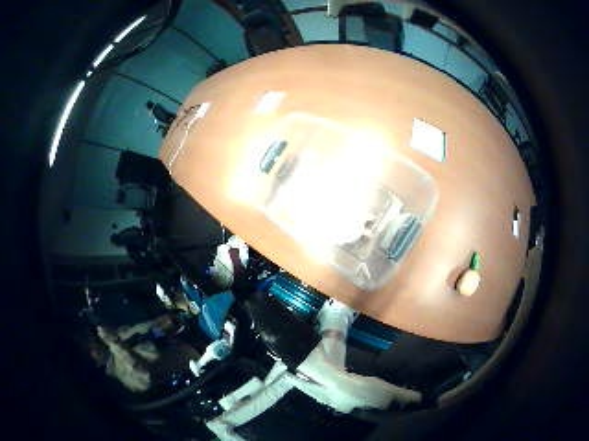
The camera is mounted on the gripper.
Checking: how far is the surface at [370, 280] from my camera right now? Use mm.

Around 269 millimeters

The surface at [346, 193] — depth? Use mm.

Around 448 millimeters

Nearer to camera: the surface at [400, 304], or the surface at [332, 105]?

The surface at [400, 304]

